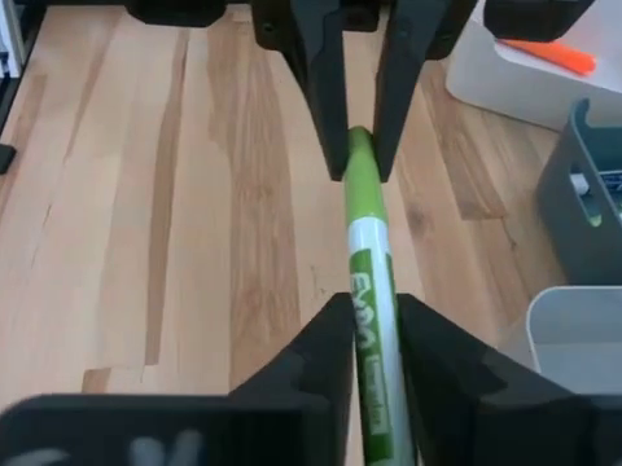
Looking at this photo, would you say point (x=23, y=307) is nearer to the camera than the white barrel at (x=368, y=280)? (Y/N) N
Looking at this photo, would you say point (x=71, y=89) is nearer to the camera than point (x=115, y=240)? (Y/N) N
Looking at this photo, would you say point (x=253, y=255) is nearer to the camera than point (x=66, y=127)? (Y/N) Y
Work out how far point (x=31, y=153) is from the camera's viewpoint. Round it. 0.34 meters
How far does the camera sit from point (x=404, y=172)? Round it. 0.34 meters
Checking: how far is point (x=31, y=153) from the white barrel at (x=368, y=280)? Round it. 0.34 meters
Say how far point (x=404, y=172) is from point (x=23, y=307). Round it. 0.29 meters
